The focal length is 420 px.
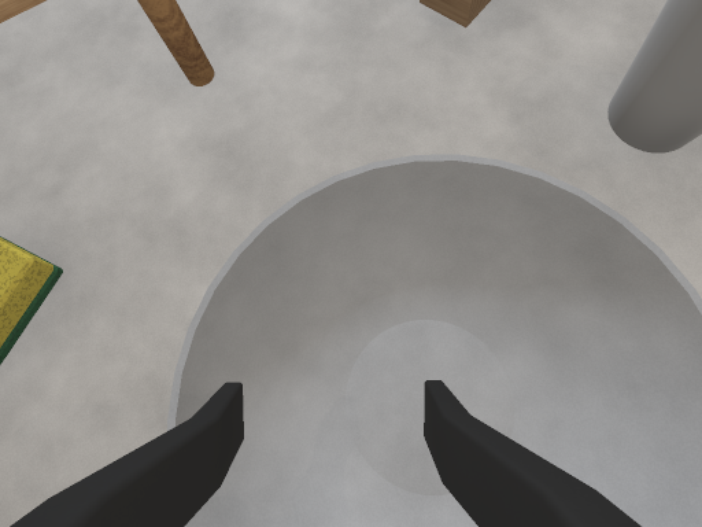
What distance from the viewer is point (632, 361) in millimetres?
172

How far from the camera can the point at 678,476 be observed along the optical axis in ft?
0.496

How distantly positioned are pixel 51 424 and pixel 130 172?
0.482 feet

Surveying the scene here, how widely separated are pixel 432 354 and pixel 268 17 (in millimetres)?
246

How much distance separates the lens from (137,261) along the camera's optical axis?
242 millimetres

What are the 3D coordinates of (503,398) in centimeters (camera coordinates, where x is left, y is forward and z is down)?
(-7.2, 19.9, 6.4)

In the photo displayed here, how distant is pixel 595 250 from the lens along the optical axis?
172mm

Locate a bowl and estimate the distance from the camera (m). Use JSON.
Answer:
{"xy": [464, 313], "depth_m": 0.211}

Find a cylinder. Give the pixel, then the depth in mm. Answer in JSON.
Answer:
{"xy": [180, 40], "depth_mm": 241}

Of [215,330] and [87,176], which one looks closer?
[215,330]

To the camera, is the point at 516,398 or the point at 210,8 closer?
the point at 516,398

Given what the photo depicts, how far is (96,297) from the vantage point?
23.8 centimetres

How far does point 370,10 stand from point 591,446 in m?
0.280

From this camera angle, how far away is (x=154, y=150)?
0.264m

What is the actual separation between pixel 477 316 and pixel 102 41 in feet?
1.013

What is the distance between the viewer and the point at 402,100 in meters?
0.258

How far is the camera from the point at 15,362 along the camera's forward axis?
9.07 inches

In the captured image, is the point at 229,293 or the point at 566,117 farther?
the point at 566,117

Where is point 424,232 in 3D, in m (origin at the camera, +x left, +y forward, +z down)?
(-0.035, 0.202, -0.015)
